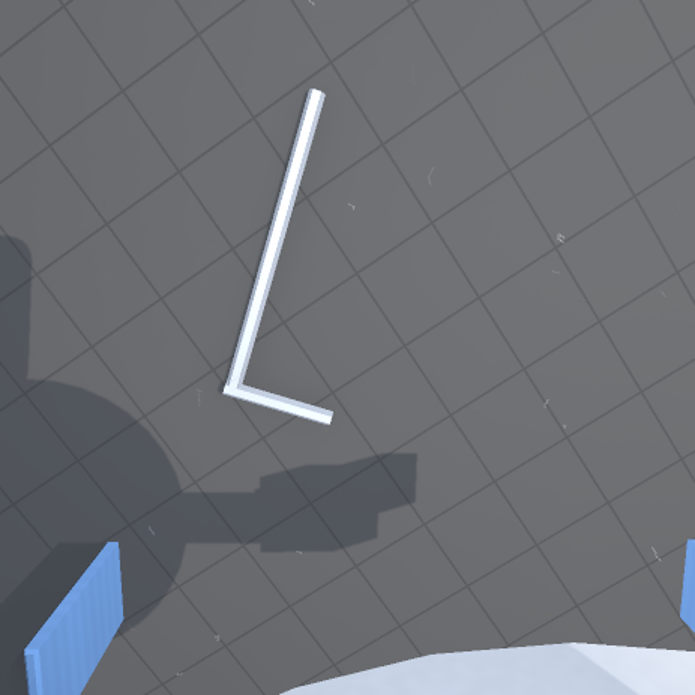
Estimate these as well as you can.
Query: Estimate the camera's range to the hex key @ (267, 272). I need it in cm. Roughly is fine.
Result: 16 centimetres
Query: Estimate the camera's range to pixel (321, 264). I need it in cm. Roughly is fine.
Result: 16 centimetres
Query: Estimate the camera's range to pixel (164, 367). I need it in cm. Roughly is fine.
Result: 17 centimetres
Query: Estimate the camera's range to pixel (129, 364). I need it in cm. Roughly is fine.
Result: 16 centimetres
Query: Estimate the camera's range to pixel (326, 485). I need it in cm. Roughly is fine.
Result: 17 centimetres
